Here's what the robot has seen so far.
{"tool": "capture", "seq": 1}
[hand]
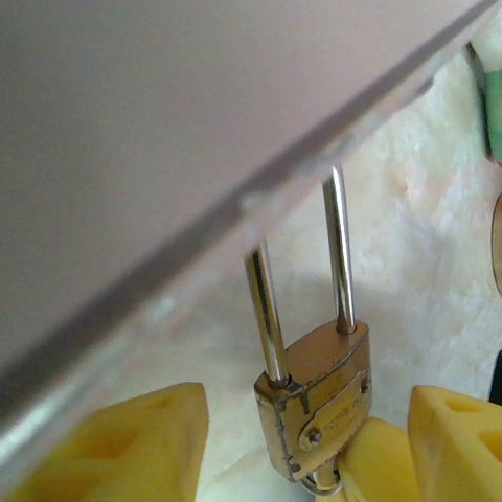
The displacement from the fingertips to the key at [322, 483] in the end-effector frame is 0.2in right, 1.2in down and 0.1in forward.
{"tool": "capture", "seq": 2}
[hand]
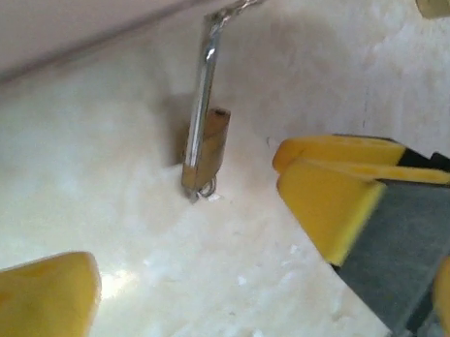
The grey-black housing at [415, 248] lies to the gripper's right.
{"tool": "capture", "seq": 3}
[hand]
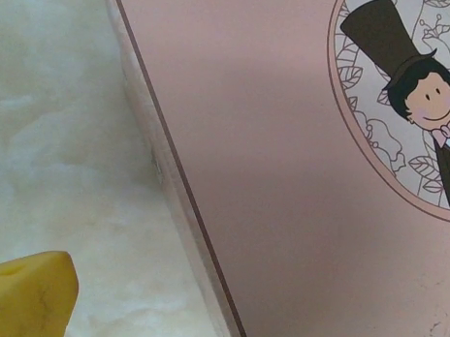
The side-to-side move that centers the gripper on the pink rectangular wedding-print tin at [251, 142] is 0.2in left.
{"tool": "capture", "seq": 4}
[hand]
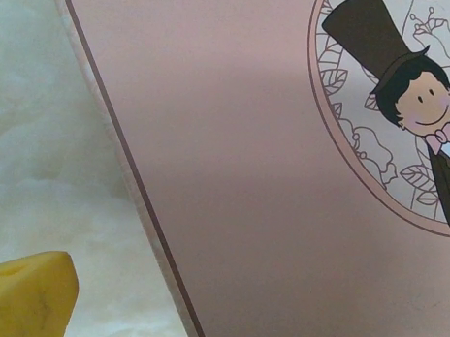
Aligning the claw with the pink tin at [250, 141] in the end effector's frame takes 0.2in left and 0.8in up.
